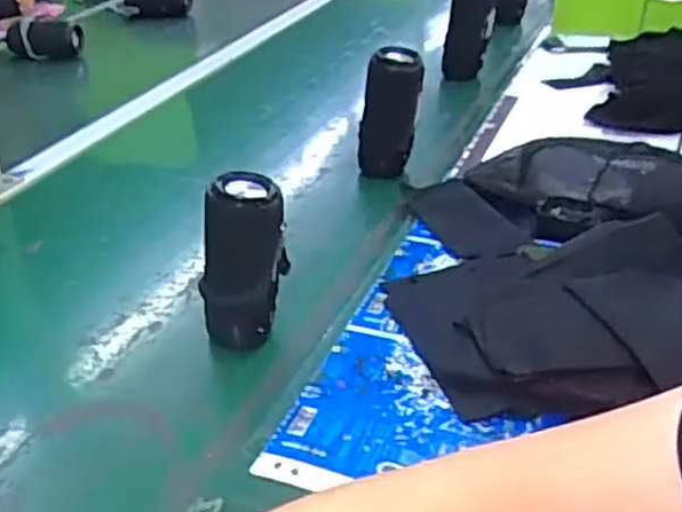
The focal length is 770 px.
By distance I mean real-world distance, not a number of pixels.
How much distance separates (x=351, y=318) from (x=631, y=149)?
34.9cm

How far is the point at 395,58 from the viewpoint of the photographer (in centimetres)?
89.5

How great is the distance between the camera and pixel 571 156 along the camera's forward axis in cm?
85.3

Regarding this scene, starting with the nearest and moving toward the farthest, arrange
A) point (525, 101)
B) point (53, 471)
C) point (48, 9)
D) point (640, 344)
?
point (53, 471) < point (640, 344) < point (525, 101) < point (48, 9)

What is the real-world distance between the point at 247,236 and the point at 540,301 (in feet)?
0.740

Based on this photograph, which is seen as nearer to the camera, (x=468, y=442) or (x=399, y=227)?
(x=468, y=442)

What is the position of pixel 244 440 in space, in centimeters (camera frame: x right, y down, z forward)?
(-7.1, 13.6, 55.5)

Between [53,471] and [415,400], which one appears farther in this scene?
[415,400]

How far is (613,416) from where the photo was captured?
0.310 metres

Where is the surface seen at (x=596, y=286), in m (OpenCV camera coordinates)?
(0.186, 0.025, 0.619)

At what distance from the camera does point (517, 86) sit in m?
1.142

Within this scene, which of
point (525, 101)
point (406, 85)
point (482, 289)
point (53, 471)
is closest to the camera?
point (53, 471)

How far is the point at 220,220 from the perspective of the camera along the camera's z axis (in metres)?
0.589

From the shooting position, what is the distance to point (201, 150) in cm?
113.7

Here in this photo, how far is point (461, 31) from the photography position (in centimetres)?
117.3

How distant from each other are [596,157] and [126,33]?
39.33 inches

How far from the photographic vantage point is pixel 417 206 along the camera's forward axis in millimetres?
870

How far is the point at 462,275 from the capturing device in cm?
71.9

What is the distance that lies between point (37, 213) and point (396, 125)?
0.429 m

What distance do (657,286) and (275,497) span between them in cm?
32.3

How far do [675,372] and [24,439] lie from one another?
1.536 ft

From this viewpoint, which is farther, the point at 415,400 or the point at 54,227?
the point at 54,227

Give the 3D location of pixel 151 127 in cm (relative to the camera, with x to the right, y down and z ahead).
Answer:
(-28.3, -19.0, 113.2)
